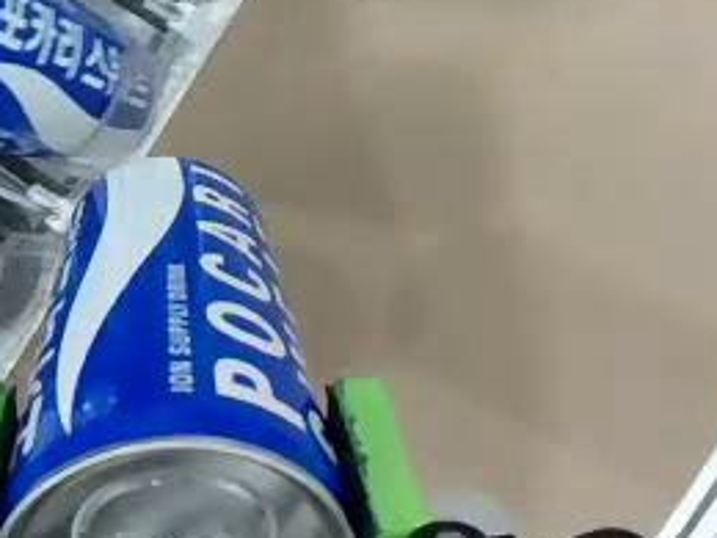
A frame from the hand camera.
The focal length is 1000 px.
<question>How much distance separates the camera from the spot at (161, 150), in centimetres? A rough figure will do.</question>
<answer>34</answer>
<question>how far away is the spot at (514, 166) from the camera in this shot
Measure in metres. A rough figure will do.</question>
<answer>0.33</answer>
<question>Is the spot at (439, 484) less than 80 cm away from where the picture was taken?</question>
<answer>yes</answer>
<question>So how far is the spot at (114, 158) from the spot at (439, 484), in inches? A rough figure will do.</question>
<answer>6</answer>
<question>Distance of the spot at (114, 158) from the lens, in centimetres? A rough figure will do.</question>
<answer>32</answer>
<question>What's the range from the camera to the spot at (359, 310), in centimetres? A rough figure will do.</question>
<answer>33</answer>
